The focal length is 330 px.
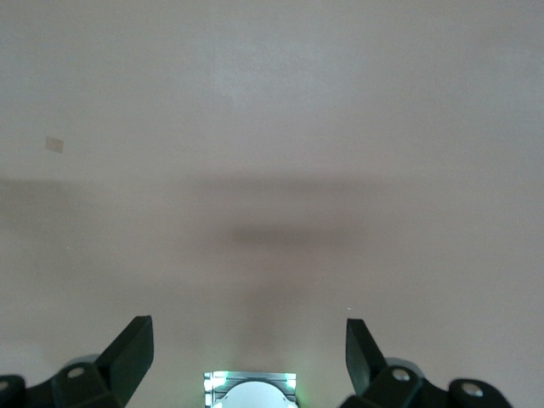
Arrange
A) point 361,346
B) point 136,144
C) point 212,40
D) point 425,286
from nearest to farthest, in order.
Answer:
point 361,346 < point 212,40 < point 136,144 < point 425,286

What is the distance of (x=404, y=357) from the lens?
2.269ft

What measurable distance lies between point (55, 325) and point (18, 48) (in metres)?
0.520

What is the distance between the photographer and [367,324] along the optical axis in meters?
0.669

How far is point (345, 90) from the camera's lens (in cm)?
54.8

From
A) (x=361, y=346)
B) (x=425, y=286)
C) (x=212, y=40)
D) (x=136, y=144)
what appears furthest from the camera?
(x=425, y=286)

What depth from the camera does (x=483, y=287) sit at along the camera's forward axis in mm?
648

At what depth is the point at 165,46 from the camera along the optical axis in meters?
0.528

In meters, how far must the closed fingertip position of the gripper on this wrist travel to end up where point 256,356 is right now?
0.585

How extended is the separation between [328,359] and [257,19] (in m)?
0.662

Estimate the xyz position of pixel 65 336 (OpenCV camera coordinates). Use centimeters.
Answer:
(-43.0, 27.0, 67.2)

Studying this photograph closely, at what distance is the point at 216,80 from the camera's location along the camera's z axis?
0.543 metres

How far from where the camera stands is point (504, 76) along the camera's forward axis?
0.544 m

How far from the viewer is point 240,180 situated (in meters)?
0.588

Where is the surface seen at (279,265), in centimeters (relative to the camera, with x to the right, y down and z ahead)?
(1.0, 11.6, 63.2)

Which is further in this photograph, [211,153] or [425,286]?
[425,286]

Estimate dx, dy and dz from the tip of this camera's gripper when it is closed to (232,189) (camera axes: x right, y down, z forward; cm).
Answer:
(-6.4, -8.7, 42.8)

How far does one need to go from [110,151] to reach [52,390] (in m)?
0.541

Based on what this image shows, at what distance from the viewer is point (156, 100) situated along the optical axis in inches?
21.69

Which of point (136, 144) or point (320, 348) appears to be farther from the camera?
point (320, 348)

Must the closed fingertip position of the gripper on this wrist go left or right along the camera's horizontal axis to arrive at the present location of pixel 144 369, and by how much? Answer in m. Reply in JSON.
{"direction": "left", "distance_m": 0.046}

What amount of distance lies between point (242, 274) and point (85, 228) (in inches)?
12.09

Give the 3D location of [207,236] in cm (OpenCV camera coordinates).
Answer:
(-12.4, 5.9, 61.5)

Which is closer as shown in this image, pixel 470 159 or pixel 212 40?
pixel 212 40

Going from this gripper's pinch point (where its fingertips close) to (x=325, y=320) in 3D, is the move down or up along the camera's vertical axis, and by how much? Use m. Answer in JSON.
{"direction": "down", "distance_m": 0.173}

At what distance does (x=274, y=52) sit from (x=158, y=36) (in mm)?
189

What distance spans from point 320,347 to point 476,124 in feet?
1.701
